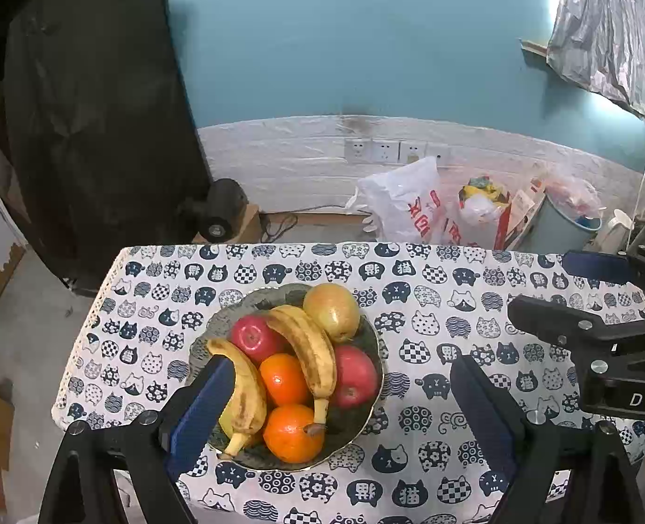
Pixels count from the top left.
Looking at this photo, what's the depth of the surface at x=543, y=382?

292 mm.

Depth to the surface at x=369, y=465, please.

253 mm.

Which is at less depth: the surface at x=405, y=504 or the surface at x=506, y=179?

The surface at x=405, y=504.

Depth reading at the surface at x=375, y=450?

263 mm.

I'd like the distance from the camera to the surface at x=374, y=131.

804 mm.

Length of the straight line joining the surface at x=374, y=131 and the surface at x=506, y=179?

485 mm.

How far off is the surface at x=436, y=501 from whoever took this picture?

205 mm.

